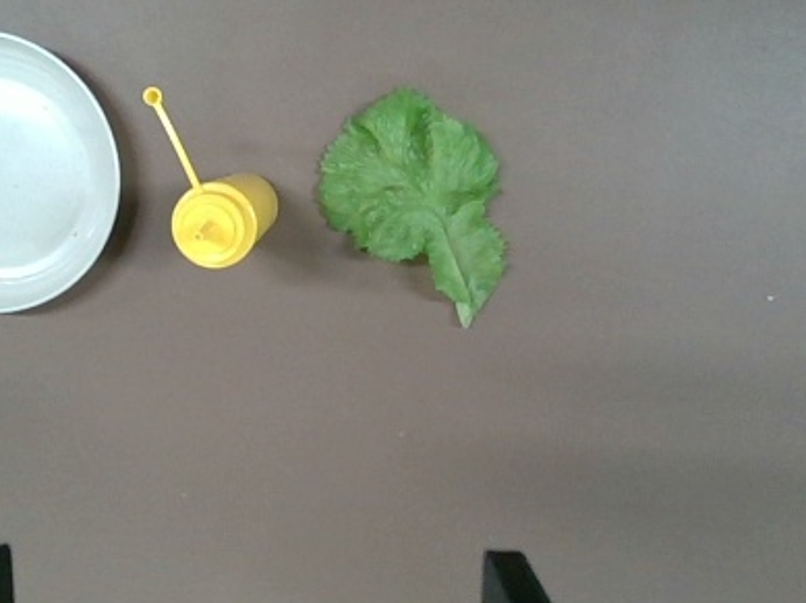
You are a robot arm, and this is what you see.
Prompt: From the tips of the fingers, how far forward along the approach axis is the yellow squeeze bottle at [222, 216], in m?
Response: Counting only the direction the gripper points, the yellow squeeze bottle at [222, 216] is ahead of the jaw tips by 0.277 meters.

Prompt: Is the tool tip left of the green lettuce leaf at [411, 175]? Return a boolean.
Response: True

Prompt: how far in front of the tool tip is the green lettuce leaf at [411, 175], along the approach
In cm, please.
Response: For the fingertips to be even with the green lettuce leaf at [411, 175], the arm must advance 40.7 centimeters.

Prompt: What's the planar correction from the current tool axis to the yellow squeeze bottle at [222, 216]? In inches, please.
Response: Aligning the claw with the yellow squeeze bottle at [222, 216] in the gripper's frame takes 1.3 inches to the left and 2.4 inches up.

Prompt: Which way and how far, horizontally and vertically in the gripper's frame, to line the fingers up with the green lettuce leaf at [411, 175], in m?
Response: In gripper coordinates, pointing the fingers straight at the green lettuce leaf at [411, 175] calls for a shift of 0.087 meters to the right and 0.084 meters up.

